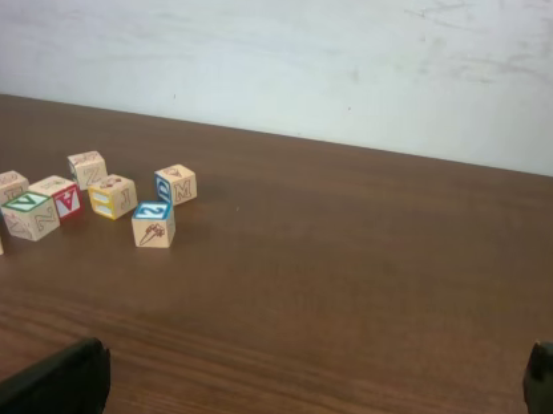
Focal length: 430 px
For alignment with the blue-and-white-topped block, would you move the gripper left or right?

left

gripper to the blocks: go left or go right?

left

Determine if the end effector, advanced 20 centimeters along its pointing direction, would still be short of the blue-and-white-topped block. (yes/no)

Yes.

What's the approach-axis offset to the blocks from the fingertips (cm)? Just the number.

30.2

